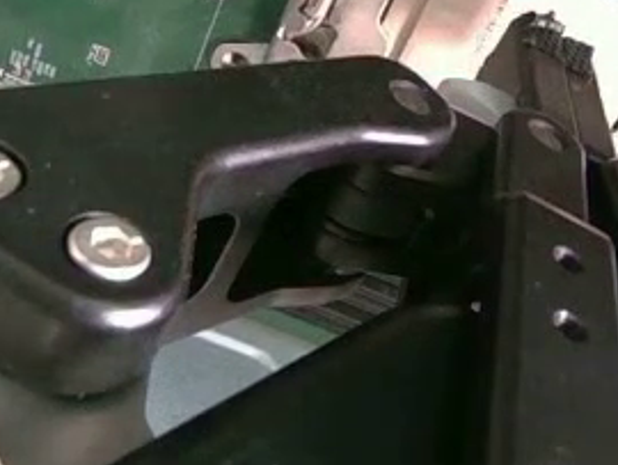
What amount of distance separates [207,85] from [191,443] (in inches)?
1.73

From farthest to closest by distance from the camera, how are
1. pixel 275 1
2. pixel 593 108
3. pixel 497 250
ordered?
pixel 275 1, pixel 593 108, pixel 497 250

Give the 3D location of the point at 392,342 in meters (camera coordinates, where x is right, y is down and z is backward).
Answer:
(0.008, 0.010, -0.086)

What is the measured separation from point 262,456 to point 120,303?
0.053ft

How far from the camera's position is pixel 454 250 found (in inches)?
4.40

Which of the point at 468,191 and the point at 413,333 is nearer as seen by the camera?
the point at 413,333

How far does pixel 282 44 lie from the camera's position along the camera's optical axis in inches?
6.84

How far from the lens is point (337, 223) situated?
11.3cm

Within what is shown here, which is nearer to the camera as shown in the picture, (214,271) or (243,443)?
(243,443)

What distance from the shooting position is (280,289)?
11.1 centimetres

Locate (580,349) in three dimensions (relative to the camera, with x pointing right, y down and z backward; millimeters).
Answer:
(25, 11, -81)

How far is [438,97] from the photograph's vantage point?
123 millimetres

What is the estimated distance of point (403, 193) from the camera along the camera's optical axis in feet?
0.37

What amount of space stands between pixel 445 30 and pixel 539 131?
0.145 feet

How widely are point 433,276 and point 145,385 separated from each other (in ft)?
0.14

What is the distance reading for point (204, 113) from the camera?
97mm

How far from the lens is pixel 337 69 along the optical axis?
0.381 feet

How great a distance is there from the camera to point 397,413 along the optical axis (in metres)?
0.08

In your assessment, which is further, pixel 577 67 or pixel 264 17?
pixel 264 17

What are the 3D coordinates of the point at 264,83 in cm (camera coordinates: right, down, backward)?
(-0.5, -1.7, -10.6)

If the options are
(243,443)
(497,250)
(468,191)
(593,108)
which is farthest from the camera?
(593,108)

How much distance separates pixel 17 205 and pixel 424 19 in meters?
0.10
